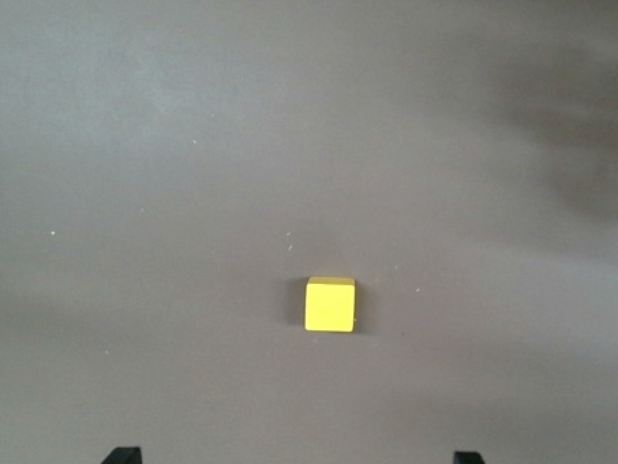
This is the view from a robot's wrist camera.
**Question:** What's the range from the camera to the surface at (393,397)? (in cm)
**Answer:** 58.2 centimeters.

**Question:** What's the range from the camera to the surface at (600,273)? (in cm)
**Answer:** 55.5 centimeters.

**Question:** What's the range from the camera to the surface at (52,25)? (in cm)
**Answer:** 58.4 centimeters.

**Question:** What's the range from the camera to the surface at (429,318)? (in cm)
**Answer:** 57.3 centimeters.

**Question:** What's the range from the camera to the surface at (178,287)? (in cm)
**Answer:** 59.2 centimeters.

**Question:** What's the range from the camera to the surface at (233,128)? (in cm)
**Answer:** 57.6 centimeters.

